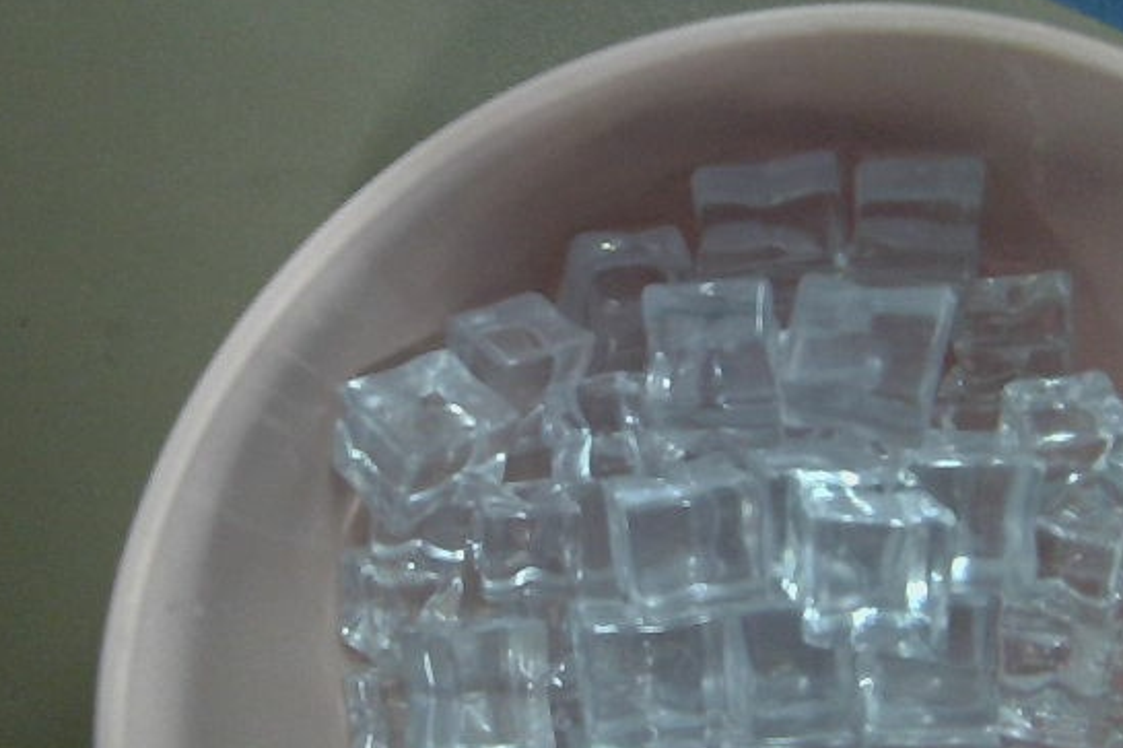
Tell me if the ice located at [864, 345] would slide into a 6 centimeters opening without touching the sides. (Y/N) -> Y
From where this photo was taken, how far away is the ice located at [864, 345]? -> approx. 15.7 centimeters
